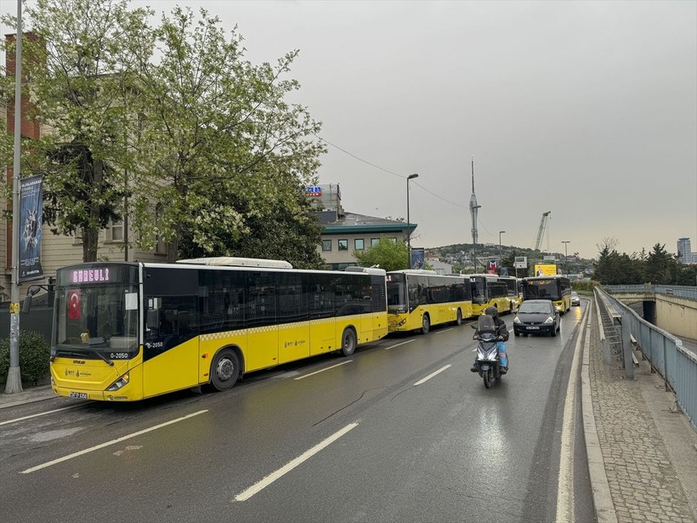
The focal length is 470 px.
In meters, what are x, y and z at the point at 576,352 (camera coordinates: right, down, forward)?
(7.42, 2.96, 15.42)

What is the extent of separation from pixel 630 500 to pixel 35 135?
26.3m

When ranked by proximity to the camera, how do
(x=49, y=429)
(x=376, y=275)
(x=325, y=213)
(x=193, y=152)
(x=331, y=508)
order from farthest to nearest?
(x=325, y=213) > (x=376, y=275) > (x=193, y=152) > (x=49, y=429) > (x=331, y=508)

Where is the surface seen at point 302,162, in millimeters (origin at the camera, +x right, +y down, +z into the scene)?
(-1765, -3788, 18062)

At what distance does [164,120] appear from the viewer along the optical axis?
14.7m

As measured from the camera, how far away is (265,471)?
556 centimetres

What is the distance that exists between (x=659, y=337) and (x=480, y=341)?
3461 mm

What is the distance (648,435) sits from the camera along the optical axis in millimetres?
6398

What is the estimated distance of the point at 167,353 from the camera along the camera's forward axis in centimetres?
927

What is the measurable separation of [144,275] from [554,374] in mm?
9606

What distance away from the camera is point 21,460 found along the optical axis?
6352mm

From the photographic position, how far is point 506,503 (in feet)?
15.2

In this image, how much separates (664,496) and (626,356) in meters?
6.38

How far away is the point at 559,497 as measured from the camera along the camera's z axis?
4.75m

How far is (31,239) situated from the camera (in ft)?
38.1

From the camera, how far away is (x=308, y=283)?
1421 cm

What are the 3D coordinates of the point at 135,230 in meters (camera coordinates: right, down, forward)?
(-7.42, -1.10, 16.52)

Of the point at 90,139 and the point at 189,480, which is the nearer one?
the point at 189,480

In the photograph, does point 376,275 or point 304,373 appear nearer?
point 304,373

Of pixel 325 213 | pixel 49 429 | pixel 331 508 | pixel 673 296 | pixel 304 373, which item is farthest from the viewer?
pixel 325 213

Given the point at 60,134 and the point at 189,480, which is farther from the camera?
the point at 60,134

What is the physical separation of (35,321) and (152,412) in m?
6.86

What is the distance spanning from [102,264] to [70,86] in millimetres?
8741
